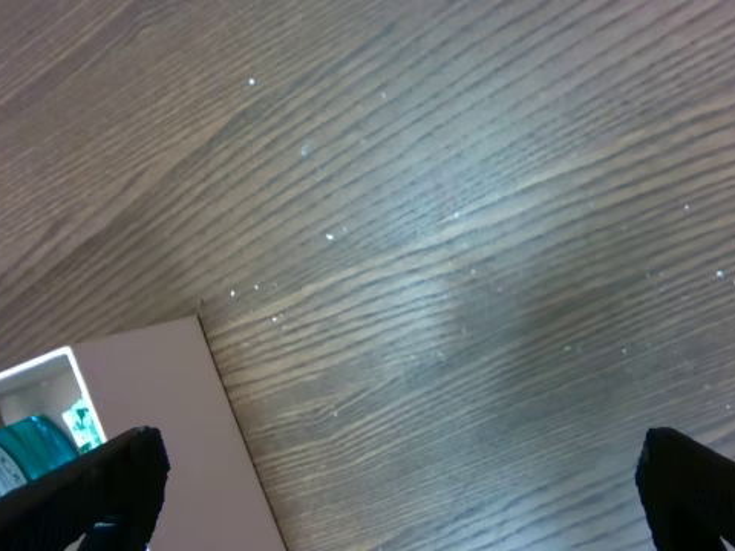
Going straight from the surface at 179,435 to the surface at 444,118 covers 234 mm.
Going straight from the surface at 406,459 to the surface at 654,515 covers 232 mm.
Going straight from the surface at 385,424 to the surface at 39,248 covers 278 mm.
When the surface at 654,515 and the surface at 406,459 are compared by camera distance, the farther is the surface at 406,459.
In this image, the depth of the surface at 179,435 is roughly 282 mm.
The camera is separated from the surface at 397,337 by 302 mm.
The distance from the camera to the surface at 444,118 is 287 mm.
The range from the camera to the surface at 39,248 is 368 mm.
